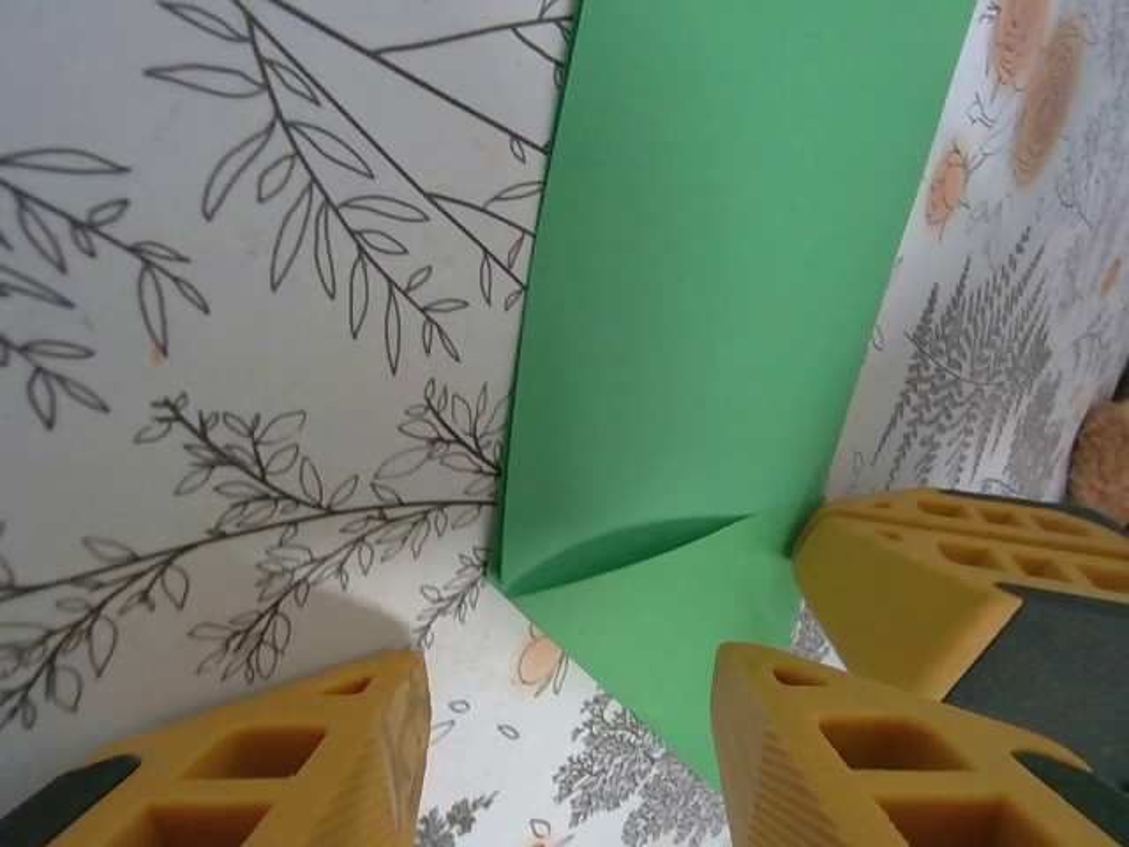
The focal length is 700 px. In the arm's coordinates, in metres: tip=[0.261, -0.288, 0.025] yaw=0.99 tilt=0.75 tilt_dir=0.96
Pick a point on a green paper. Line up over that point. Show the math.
Green paper: at (743, 142)
Spot straight below the gripper: (498, 623)
Gap right in the image ≈ 0.048 m
Gap up in the image ≈ 0.064 m
Image right, in the arm's axes = (cos(yaw), sin(yaw)) = (cos(0.99), sin(0.99)) = (0.549, 0.836)
Image up, in the arm's axes = (-sin(yaw), cos(yaw)) = (-0.836, 0.549)
Move = gap right × image right + gap up × image up = 0.048 × (0.549, 0.836) + 0.064 × (-0.836, 0.549) = (-0.027, 0.075) m
Target = tip + move = (0.261, -0.288) + (-0.027, 0.075) = (0.234, -0.213) m
Length of the move = √((-0.027)² + 0.075²) = 0.080 m
Lined up already (within 0.02 m)? 0.080 ≥ 0.02, so no
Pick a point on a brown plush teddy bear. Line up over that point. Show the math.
Brown plush teddy bear: at (1099, 463)
Spot straight below the gripper: (498, 623)
Gap right in the image ≈ 0.410 m
Gap up in the image ≈ -0.131 m, after correcting for the viewing angle (in raw pixels, the point is above the landing spot)
Image right, in the arm's axes = (cos(yaw), sin(yaw)) = (cos(0.99), sin(0.99)) = (0.549, 0.836)
Image up, in the arm's axes = (-sin(yaw), cos(yaw)) = (-0.836, 0.549)
Move = gap right × image right + gap up × image up = 0.410 × (0.549, 0.836) + (-0.131) × (-0.836, 0.549) = (0.335, 0.271) m
Target = tip + move = (0.261, -0.288) + (0.335, 0.271) = (0.596, -0.017) m
Length of the move = √(0.335² + 0.271²) = 0.431 m
Lined up already (within 0.02 m)? 0.431 ≥ 0.02, so no
